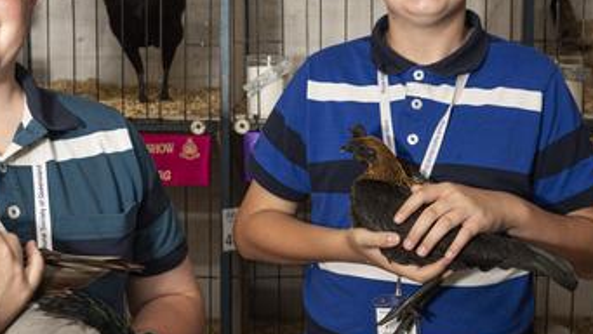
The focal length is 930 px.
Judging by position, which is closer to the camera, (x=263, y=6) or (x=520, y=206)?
(x=520, y=206)

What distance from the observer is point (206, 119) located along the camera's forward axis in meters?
3.02

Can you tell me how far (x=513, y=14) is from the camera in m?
3.63

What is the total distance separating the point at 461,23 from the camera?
166cm

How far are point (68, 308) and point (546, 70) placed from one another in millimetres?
1033

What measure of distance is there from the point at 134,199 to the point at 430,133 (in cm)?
63

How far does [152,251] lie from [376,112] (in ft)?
1.89

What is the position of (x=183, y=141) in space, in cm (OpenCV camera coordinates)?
(-37, -8, 300)

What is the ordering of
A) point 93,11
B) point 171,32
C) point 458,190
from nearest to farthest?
point 458,190, point 171,32, point 93,11

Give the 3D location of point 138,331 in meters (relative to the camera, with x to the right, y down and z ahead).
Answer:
(-0.19, 0.20, 1.13)

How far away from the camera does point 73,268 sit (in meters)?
0.93

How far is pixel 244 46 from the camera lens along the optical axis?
368 cm

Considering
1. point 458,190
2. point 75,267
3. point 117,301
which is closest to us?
point 75,267

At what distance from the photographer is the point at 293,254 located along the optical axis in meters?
1.62

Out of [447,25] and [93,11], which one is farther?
[93,11]

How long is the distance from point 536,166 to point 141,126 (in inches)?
66.7

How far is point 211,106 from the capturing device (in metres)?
3.15

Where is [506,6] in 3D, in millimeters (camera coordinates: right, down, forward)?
(831, -640, 3762)

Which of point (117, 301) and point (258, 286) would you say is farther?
point (258, 286)

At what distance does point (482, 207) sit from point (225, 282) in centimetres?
180

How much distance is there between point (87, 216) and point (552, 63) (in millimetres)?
931

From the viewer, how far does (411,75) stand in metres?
1.65

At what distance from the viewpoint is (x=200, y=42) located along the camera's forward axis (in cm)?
382
